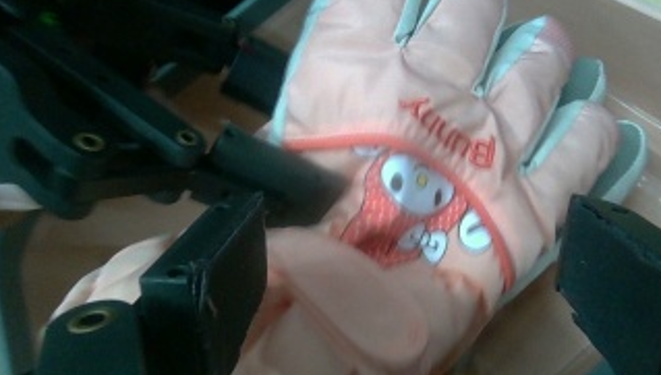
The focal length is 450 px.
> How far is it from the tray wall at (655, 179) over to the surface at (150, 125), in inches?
The estimated distance from the surface at (150, 125) to the tray wall at (655, 179) is 7.7 in.
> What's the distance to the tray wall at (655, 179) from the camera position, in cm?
The estimated depth of the tray wall at (655, 179) from the camera is 18.1 cm.
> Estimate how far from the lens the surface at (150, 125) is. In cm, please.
The z-distance from the camera to the surface at (150, 125) is 9.7 cm.
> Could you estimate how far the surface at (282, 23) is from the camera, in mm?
The range from the camera to the surface at (282, 23) is 215 mm.
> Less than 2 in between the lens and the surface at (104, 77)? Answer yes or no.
No.
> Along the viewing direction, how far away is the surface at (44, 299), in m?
The surface at (44, 299) is at a depth of 0.190 m.
